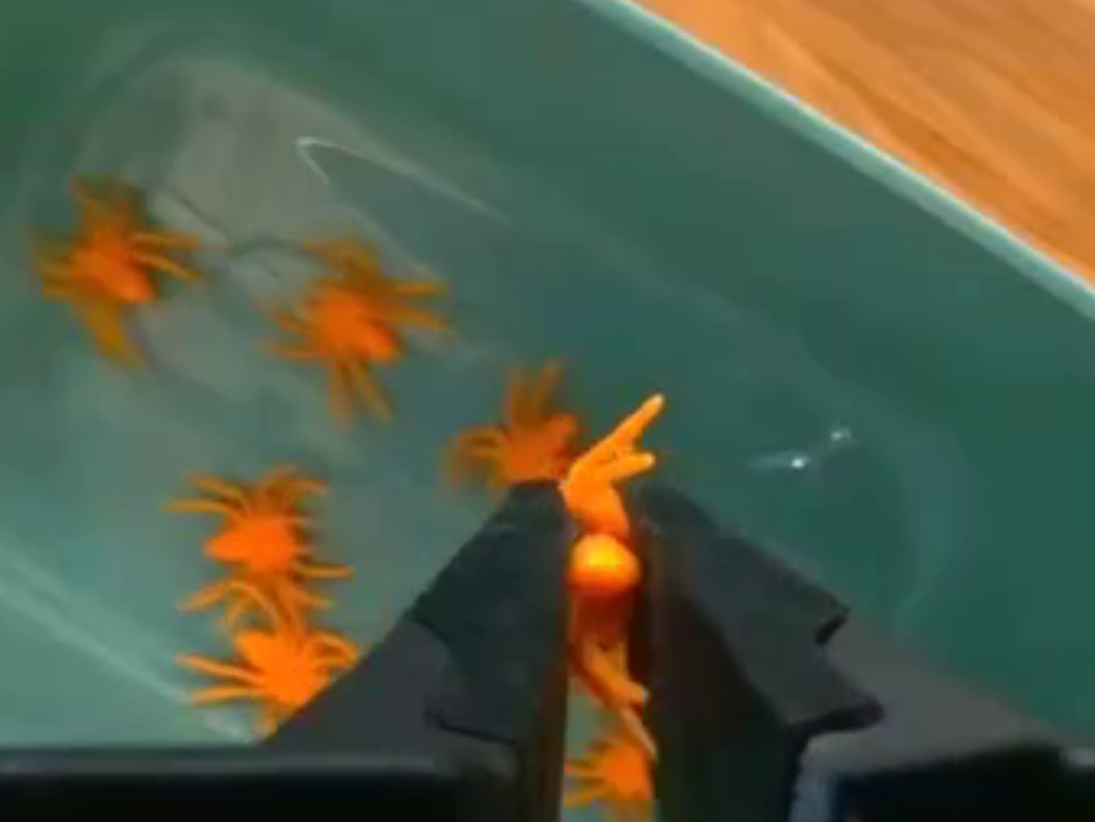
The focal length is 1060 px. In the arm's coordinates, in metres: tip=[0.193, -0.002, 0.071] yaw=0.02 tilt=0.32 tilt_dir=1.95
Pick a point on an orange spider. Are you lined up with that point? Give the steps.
Orange spider: pixel (99, 265)
Spot straight below the gripper: (617, 422)
Gap right in the image ≈ -0.093 m
Gap up in the image ≈ 0.027 m
Image right, in the arm's axes = (cos(yaw), sin(yaw)) = (cos(0.02), sin(0.02)) = (1.000, 0.020)
Image up, in the arm's axes = (-sin(yaw), cos(yaw)) = (-0.020, 1.000)
Move = gap right × image right + gap up × image up = -0.093 × (1.000, 0.020) + 0.027 × (-0.020, 1.000) = (-0.094, 0.025) m
New position = tip + move = (0.193, -0.002) + (-0.094, 0.025) = (0.099, 0.023) m
Distance to move = √((-0.094)² + 0.025²) = 0.097 m
Lined up (within 0.02 m)? 0.097 ≥ 0.02, so no
